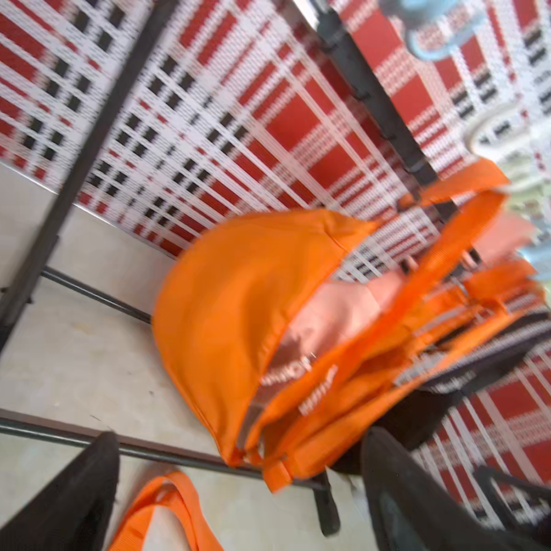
If I want the jaws centered on the strap at (169, 492) vertically in the wrist view, how far up or down do I go? Down: 11.9in.
Robot, how far forward along the tool axis is the strap at (169, 492) from your fingertips? 6.3in.
Would the gripper still be short of the waist bag at (243, 280) after advancing 20in in the direction it points? (Y/N) N.
Is the strap at (169, 492) left or right of the gripper, and by how much? Left: 3.4in.
